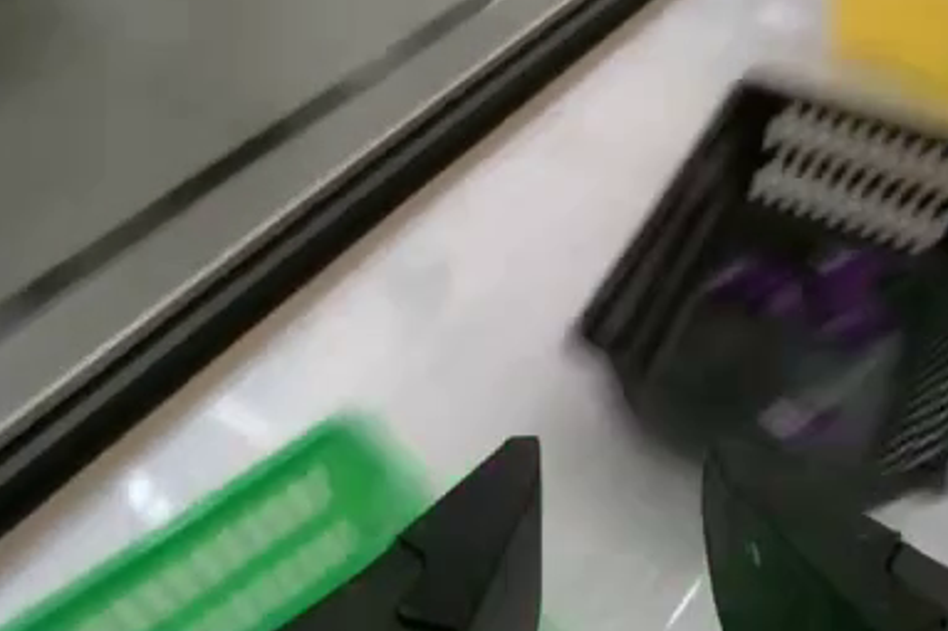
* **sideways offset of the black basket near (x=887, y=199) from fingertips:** Right 0.121 m
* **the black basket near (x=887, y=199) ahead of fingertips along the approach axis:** 0.217 m
